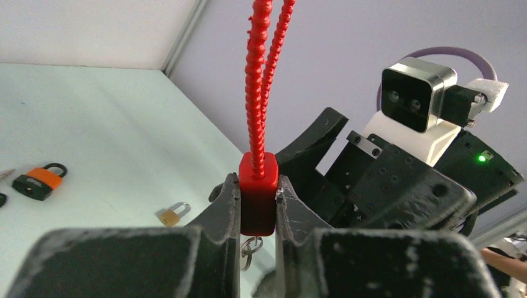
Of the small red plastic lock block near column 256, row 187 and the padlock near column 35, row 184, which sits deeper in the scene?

The padlock.

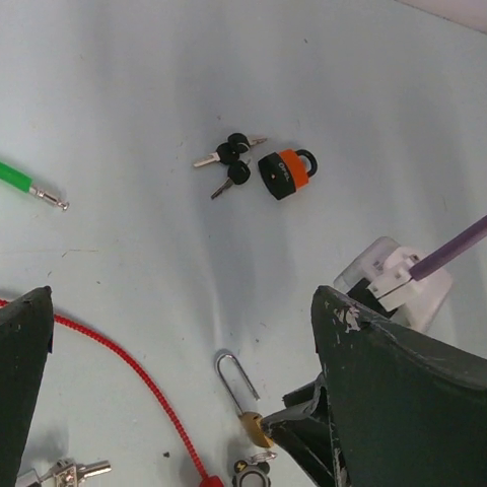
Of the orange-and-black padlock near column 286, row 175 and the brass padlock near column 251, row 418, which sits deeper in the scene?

The orange-and-black padlock.

